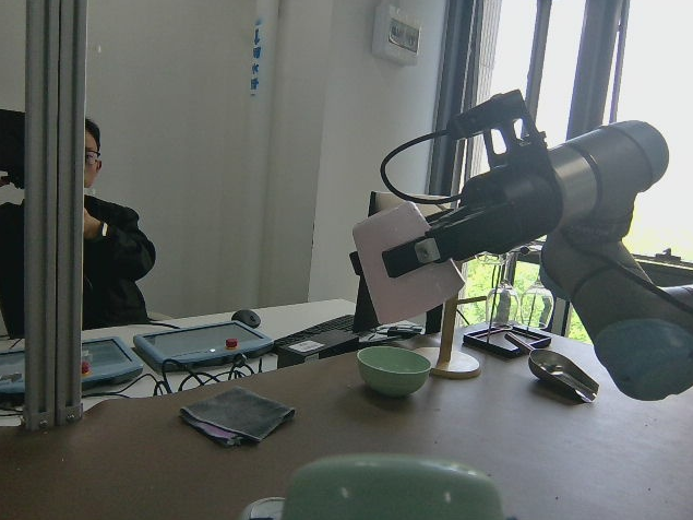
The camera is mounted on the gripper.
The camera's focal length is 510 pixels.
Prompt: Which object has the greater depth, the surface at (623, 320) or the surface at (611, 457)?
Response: That would be the surface at (611, 457).

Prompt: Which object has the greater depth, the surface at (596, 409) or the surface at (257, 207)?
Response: That would be the surface at (257, 207).

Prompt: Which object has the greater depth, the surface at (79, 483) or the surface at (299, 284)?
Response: That would be the surface at (299, 284).

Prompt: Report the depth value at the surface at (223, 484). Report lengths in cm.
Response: Around 58.7 centimetres.

